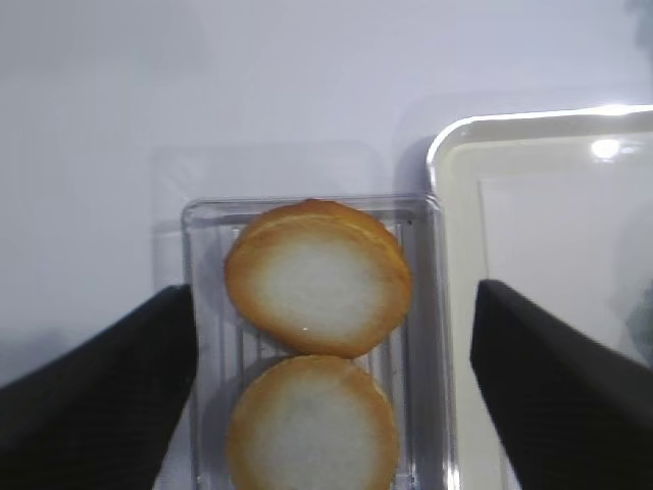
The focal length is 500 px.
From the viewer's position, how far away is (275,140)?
1.008 feet

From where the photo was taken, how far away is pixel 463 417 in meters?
0.298

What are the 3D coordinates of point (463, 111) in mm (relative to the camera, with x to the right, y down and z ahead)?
(82, -66, 302)

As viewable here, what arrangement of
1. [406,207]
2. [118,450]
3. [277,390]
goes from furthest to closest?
[406,207], [277,390], [118,450]

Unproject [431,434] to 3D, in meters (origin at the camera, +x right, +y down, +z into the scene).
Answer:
(0.060, 0.123, 0.291)

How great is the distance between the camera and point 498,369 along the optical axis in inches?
4.16

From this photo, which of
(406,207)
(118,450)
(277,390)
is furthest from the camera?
(406,207)

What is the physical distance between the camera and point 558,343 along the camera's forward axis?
0.286ft

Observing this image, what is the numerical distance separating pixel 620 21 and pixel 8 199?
1.268ft

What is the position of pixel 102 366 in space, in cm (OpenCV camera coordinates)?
(-3.6, 2.3, 8.0)

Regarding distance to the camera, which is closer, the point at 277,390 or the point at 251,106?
the point at 277,390

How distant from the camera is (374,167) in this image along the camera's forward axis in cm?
30.4

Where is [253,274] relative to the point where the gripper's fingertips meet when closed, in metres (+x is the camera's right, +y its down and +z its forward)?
(-0.040, 0.000, 0.142)

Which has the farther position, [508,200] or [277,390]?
[508,200]

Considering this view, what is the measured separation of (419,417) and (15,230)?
272 mm

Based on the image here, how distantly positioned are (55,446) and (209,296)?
247 millimetres

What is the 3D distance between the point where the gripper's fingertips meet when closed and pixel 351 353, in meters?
0.164

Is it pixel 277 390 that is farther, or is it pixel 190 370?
pixel 277 390

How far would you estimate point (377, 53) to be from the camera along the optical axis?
305 millimetres

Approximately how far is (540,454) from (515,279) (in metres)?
0.221

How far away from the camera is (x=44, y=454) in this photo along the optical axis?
0.061m

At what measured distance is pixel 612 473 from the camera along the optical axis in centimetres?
6.6

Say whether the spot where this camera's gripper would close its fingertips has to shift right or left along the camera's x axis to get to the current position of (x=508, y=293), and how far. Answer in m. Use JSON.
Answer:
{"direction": "right", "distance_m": 0.039}

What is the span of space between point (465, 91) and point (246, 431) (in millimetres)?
230

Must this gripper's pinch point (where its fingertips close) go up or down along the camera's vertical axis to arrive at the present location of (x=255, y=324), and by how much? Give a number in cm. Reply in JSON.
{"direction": "down", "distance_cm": 2.9}

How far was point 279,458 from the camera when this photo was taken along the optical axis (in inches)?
10.53

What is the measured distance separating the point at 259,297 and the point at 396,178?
0.109m
